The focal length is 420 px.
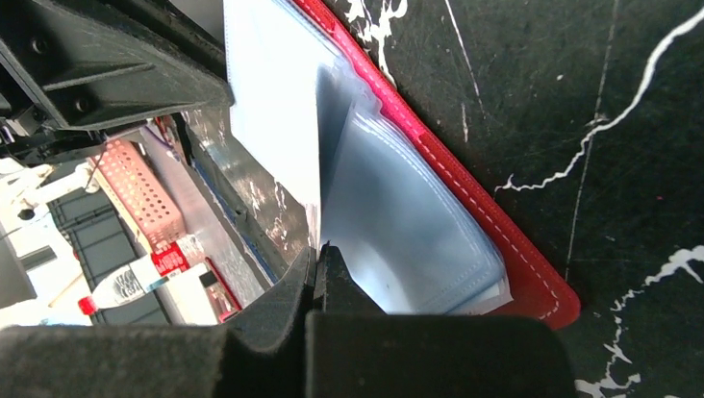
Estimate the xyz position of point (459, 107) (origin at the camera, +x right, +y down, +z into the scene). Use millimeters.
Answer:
(26, -22, 101)

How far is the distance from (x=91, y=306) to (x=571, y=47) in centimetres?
82.4

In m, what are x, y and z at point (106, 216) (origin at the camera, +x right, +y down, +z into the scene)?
(-1.577, 0.114, 2.616)

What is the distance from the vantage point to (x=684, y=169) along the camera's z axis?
68mm

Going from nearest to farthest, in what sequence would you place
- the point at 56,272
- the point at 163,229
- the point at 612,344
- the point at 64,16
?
the point at 612,344 → the point at 64,16 → the point at 163,229 → the point at 56,272

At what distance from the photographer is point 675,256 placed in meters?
0.075

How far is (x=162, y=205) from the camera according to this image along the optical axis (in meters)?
0.804

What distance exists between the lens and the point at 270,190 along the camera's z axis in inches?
9.97

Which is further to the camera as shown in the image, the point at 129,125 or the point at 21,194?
the point at 21,194

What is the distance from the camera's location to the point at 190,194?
57.8 cm

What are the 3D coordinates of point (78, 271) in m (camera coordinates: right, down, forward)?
(-1.650, 0.438, 2.445)

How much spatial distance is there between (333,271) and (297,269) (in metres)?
0.010

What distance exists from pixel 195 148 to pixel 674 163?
0.406 m

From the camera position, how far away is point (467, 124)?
101 millimetres

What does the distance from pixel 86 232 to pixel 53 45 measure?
284.8cm

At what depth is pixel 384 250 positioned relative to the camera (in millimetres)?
141

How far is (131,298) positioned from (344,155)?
0.720m

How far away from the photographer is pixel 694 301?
7.5 cm

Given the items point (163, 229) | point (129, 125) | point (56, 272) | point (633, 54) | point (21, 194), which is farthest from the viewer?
point (56, 272)

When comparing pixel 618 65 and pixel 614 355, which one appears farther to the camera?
pixel 614 355

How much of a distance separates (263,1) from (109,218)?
2.913m

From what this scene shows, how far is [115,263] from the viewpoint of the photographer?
2476 millimetres

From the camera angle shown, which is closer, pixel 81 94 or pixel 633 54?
pixel 633 54
